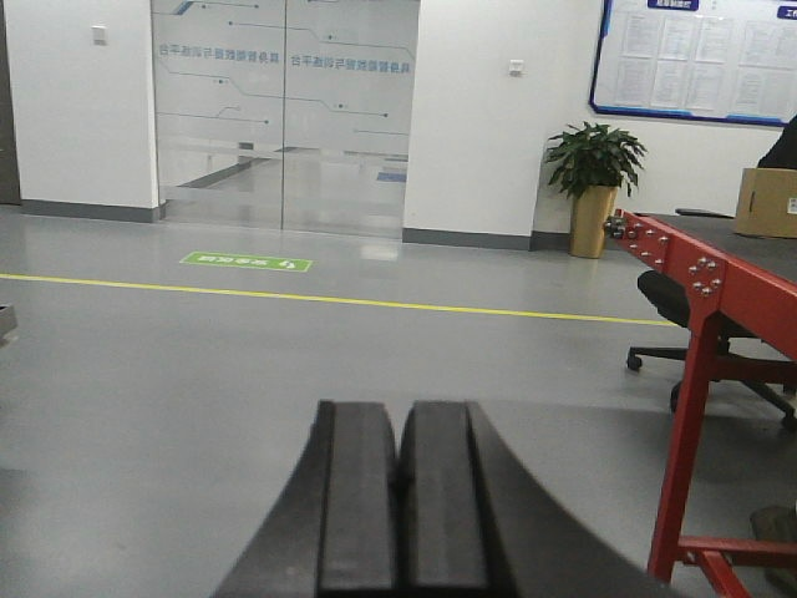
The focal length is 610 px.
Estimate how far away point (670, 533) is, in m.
1.336
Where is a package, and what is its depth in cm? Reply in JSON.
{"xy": [768, 203], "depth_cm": 142.6}
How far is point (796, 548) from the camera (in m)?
1.356
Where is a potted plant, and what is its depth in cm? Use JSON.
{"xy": [594, 168], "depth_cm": 435.3}
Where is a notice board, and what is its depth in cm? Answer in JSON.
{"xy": [697, 56], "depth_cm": 447.1}
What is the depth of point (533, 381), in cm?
242.1
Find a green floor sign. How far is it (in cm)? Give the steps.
Position in the image: (245, 262)
Edge pixels: (185, 257), (310, 266)
Span in the image = √((310 − 185)² + (266 − 257)²) = 125 px
Physical span ≈ 77.7 cm
Depth = focal length × physical span / span in the image = 610 × 77.7 / 125 = 379.2 cm
